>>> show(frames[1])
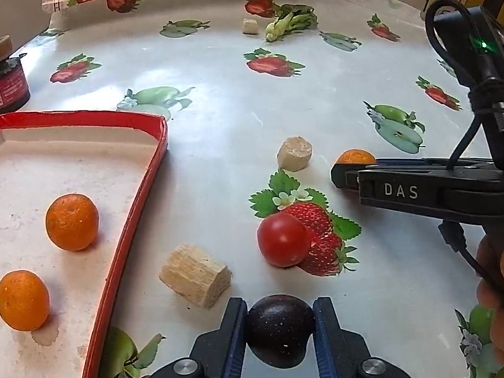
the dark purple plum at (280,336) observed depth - 10.7 cm
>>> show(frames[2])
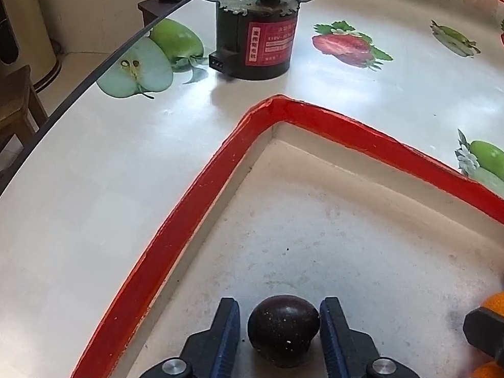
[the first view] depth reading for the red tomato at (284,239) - 18.1 cm
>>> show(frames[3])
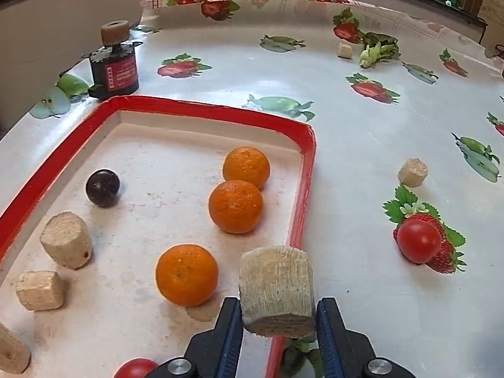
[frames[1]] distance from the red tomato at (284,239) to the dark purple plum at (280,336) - 8.1 cm
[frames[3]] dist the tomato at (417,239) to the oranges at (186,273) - 15.6 cm
